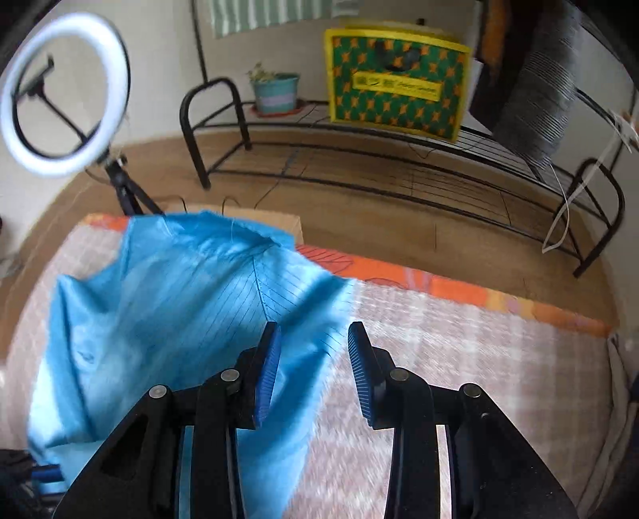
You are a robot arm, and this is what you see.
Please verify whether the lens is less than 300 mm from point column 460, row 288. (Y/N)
Y
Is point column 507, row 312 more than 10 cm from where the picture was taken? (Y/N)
Y
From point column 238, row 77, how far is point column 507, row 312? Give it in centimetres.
130.3 cm
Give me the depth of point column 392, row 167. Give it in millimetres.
840 mm
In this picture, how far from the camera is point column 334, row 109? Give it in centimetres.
56.1 cm
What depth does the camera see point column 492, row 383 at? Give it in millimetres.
127 mm
